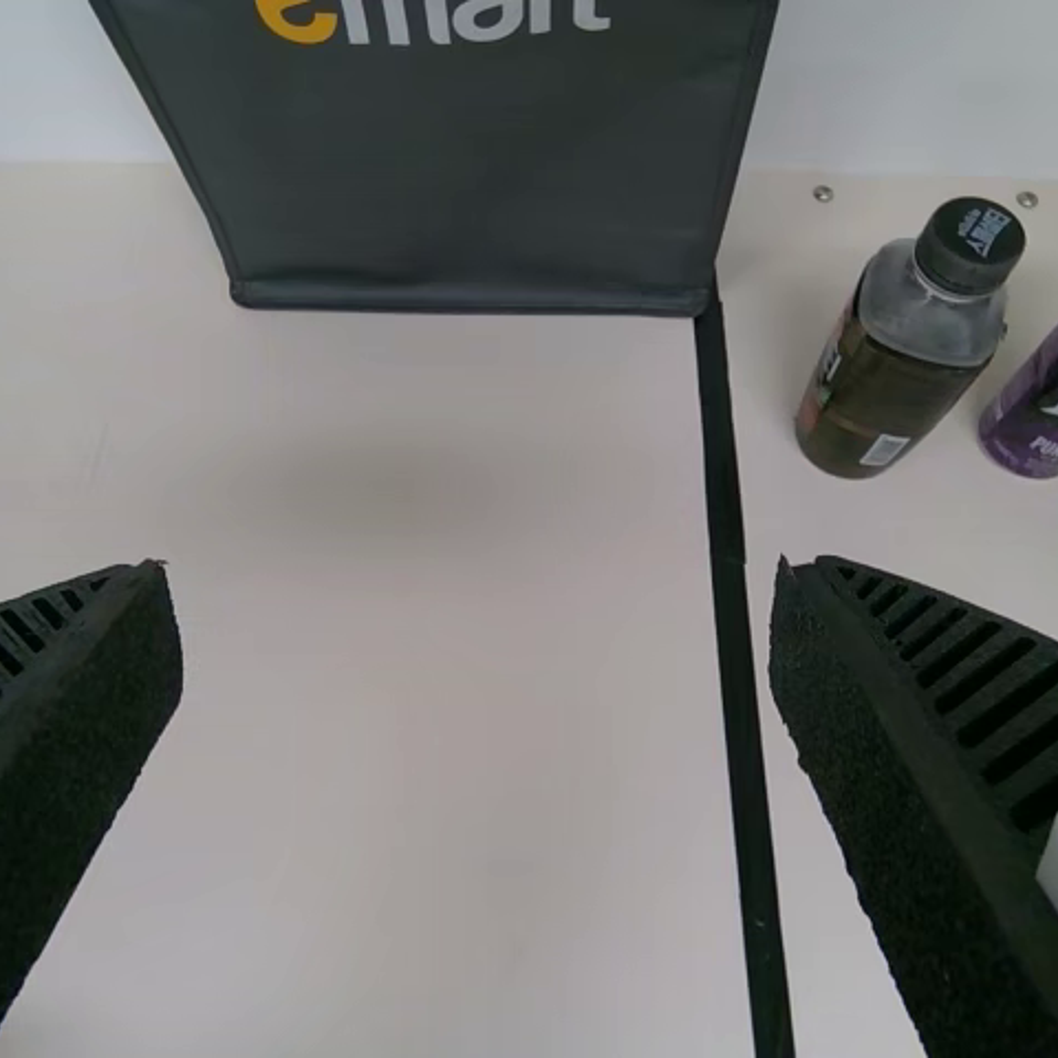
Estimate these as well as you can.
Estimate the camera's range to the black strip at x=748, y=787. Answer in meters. It's roughly 0.422 meters from the lens.
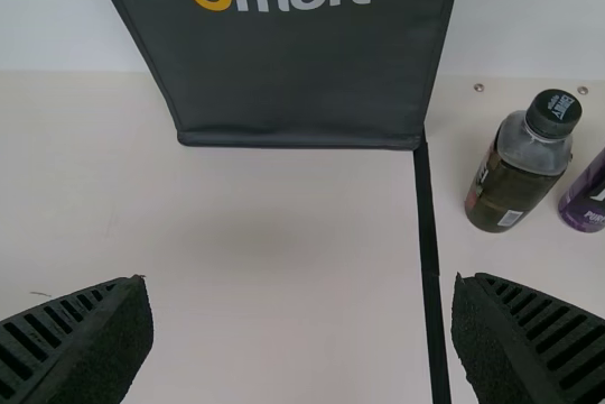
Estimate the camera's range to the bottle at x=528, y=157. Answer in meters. It's roughly 0.382 meters from the lens.
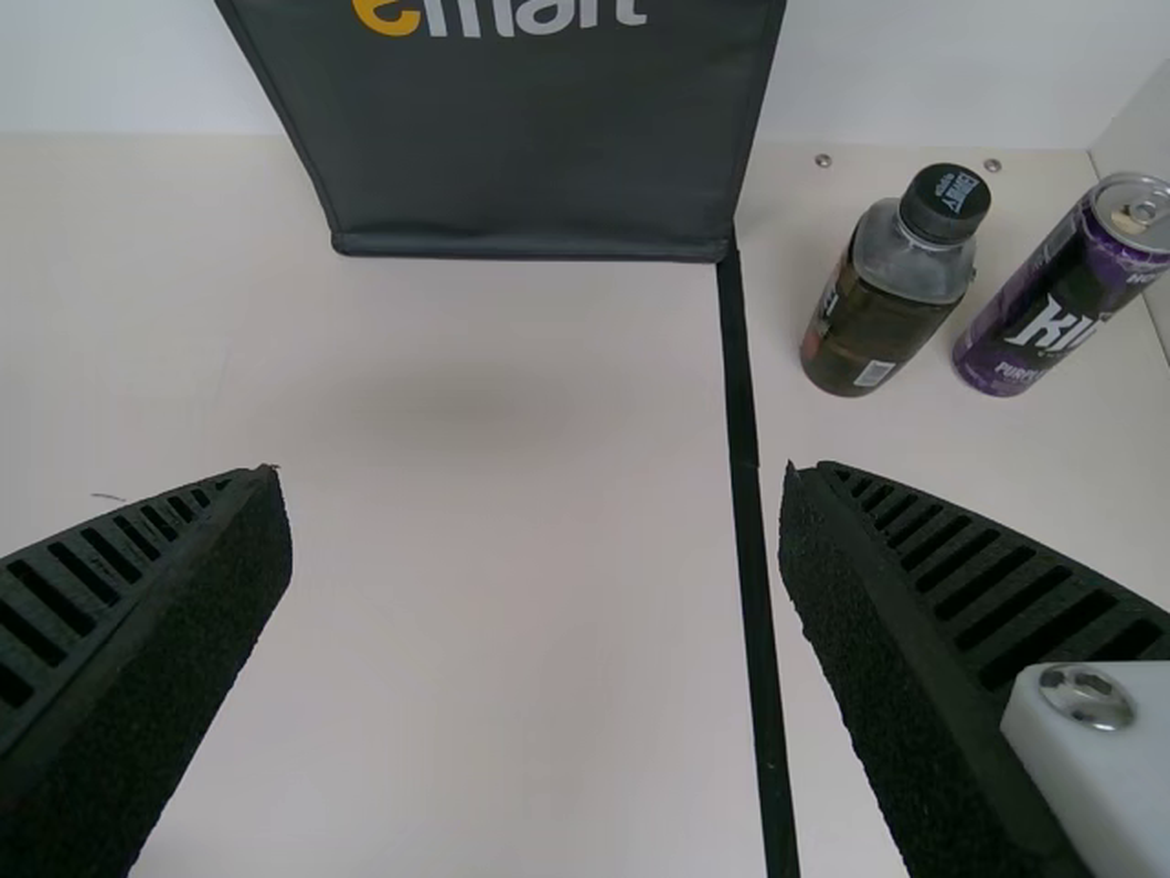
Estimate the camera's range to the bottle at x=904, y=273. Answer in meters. It's roughly 0.382 meters from the lens.
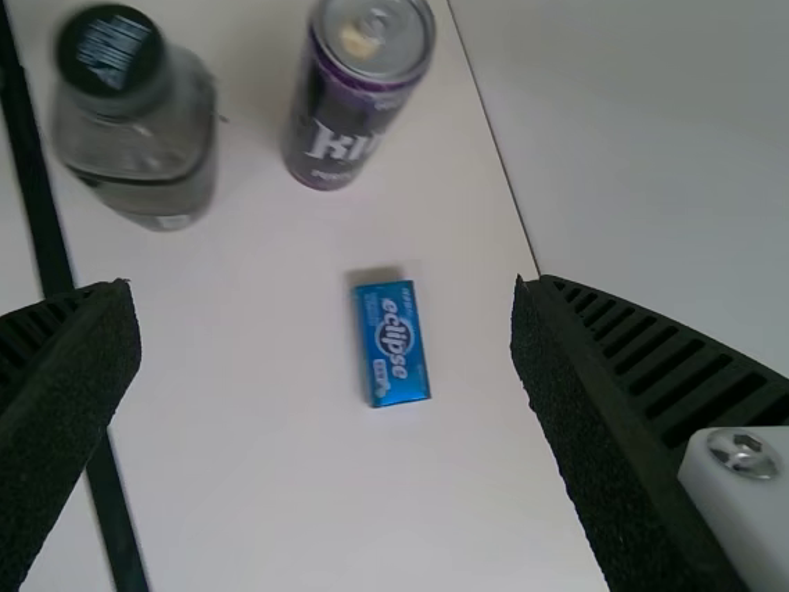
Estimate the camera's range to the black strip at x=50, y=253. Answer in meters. It's roughly 0.329 meters from the lens.
